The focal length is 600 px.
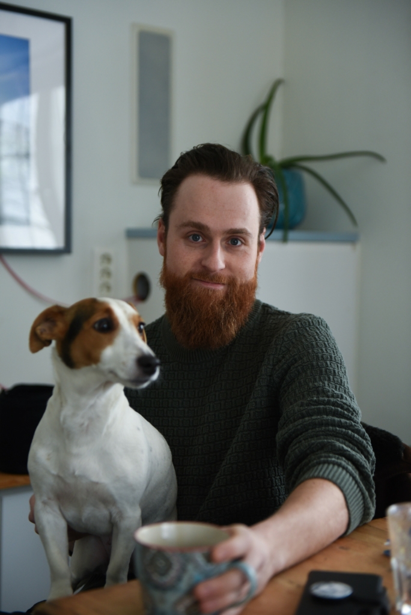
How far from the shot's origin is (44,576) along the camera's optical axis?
5.64 feet

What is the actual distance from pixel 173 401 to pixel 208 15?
5.78ft

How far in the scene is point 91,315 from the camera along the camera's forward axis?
2.81 feet

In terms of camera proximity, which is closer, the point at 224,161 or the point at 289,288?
the point at 224,161

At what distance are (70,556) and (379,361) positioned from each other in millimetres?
1358

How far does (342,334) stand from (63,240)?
1057mm

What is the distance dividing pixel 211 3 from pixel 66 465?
6.74 feet

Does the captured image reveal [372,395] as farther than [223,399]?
Yes

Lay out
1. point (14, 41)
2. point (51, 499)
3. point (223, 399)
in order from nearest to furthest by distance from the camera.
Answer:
point (51, 499) < point (223, 399) < point (14, 41)

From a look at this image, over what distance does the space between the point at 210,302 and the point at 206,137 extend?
1.36 m

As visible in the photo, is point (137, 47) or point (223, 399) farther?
point (137, 47)

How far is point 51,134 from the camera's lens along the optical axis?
204 centimetres

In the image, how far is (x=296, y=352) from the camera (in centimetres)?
101

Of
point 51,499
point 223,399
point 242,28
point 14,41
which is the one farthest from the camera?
point 242,28

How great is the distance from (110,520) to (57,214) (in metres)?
1.39

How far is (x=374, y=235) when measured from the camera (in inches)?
85.2

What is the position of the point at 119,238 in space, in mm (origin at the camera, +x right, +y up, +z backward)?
(-317, 255, -2238)

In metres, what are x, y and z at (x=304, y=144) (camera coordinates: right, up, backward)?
(0.40, 0.66, -2.44)

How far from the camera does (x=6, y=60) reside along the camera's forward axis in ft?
6.36

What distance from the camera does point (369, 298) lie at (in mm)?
2193

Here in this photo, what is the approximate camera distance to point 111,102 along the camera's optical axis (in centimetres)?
218

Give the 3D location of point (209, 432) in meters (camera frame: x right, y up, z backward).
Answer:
(0.01, -0.23, -1.10)

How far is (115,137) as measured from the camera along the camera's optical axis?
2199mm
